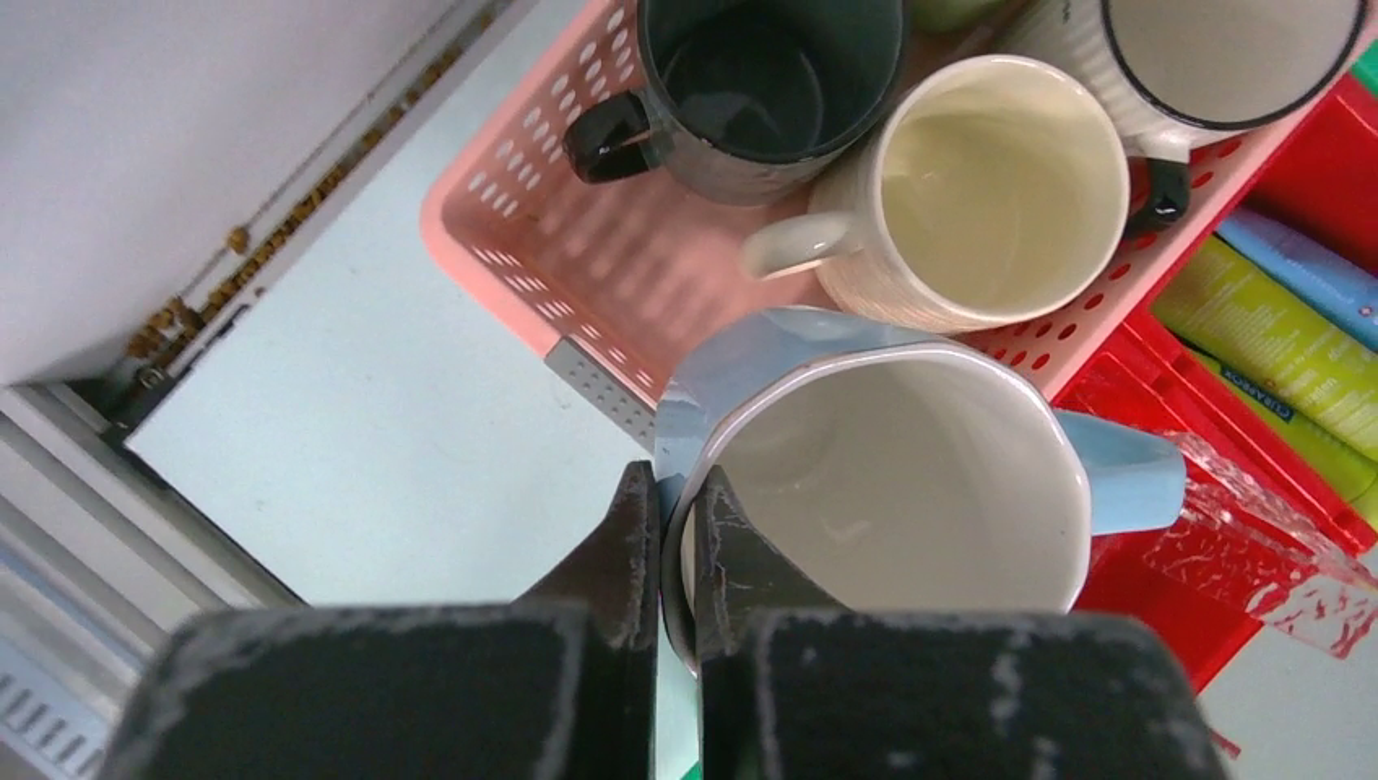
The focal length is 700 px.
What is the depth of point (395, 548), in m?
0.33
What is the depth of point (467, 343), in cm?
31.9
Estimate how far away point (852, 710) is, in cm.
3.1
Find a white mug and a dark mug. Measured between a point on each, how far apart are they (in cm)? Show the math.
White mug: at (959, 228), depth: about 31.5 cm
Dark mug: at (772, 72), depth: about 30.4 cm
Gap across the image: about 10.8 cm
Depth gap = 31.5 - 30.4 = 1.1 cm
Total distance = sqrt(gap across the image^2 + depth gap^2) = sqrt(10.8^2 + 1.1^2) = 10.9 cm
